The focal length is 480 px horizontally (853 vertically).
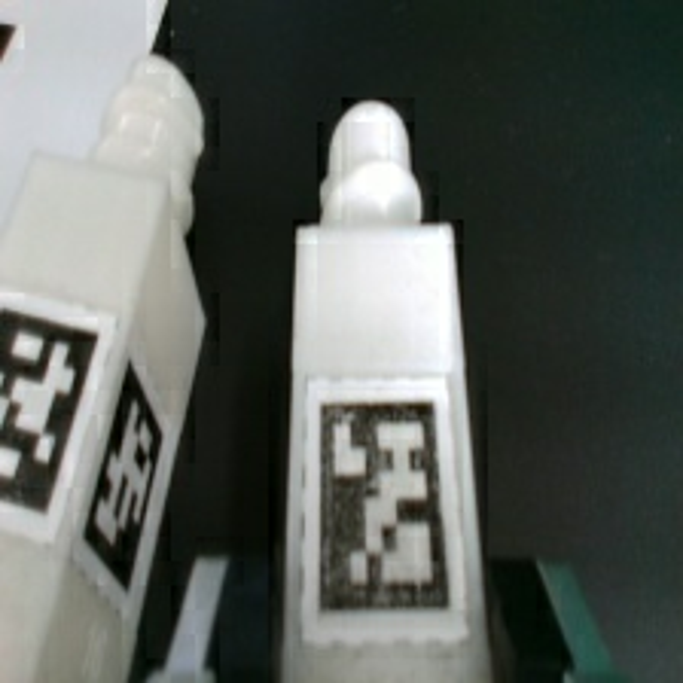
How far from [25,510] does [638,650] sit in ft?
0.371

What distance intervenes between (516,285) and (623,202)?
36 mm

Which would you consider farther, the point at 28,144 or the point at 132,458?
the point at 28,144

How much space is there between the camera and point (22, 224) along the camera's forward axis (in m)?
0.094

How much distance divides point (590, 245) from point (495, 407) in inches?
1.58

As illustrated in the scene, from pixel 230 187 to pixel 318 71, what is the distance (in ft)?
0.118

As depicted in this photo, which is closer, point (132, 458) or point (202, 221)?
point (132, 458)

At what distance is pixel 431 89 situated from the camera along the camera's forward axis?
147mm

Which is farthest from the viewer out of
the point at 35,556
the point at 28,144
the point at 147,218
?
the point at 28,144

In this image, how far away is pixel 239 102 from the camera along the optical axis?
0.478ft

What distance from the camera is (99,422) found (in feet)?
0.269

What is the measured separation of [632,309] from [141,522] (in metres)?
0.118

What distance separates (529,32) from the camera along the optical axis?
0.154m

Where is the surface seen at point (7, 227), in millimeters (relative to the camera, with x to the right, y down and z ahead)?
(-66, -12, 94)

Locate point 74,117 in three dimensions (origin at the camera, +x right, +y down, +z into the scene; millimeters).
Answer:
(-80, -36, 143)

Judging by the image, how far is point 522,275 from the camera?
125 millimetres

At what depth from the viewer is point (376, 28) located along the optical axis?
0.156m

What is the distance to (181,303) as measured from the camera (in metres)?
0.107

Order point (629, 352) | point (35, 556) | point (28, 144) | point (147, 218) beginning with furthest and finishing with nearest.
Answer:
point (28, 144), point (629, 352), point (147, 218), point (35, 556)

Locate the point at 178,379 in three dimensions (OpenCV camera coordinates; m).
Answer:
(-0.038, 0.005, 0.108)

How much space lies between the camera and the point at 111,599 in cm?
8.7

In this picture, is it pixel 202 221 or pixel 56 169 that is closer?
pixel 56 169
